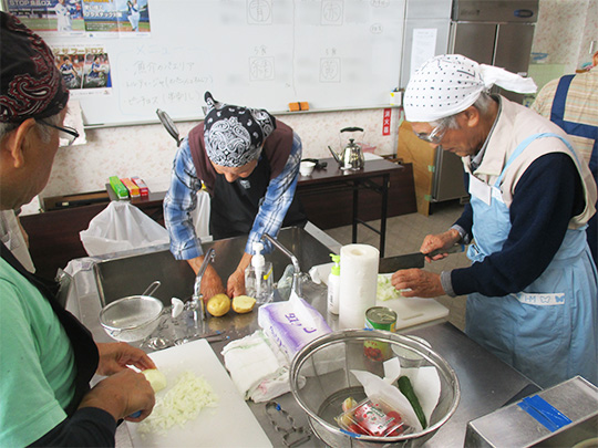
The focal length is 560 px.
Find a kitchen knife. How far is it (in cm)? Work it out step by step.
Pixel: (412, 260)
Edges: (378, 268), (464, 247)
Apparent size = sqrt((464 - 378)**2 + (268 - 247)**2) = 89 px
Physical size ~ 24.4 cm
Depth = focal length * physical size / apparent size = 560 * 24.4 / 89 = 153.5 cm
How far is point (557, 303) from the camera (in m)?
1.315
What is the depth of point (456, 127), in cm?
131.3
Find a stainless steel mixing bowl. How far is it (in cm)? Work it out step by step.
Pixel: (341, 383)
Edges: (290, 378), (459, 387)
Apparent size = sqrt((459 - 290)**2 + (387 - 378)**2) = 169 px
Physical size ~ 32.0 cm
Depth = focal length * physical size / apparent size = 560 * 32.0 / 169 = 106.0 cm
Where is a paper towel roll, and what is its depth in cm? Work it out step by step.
Pixel: (357, 283)
Edges: (351, 327), (362, 245)
Apparent size = sqrt((362 - 351)**2 + (327 - 245)**2) = 83 px
Physical size ~ 18.3 cm
Depth = focal length * physical size / apparent size = 560 * 18.3 / 83 = 123.5 cm
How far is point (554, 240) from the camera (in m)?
1.227
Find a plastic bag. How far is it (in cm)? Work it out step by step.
Pixel: (121, 230)
Edges: (79, 233), (163, 227)
Apparent size = sqrt((163 - 79)**2 + (233 - 227)**2) = 84 px
Physical size ~ 34.8 cm
Depth = focal length * physical size / apparent size = 560 * 34.8 / 84 = 232.0 cm
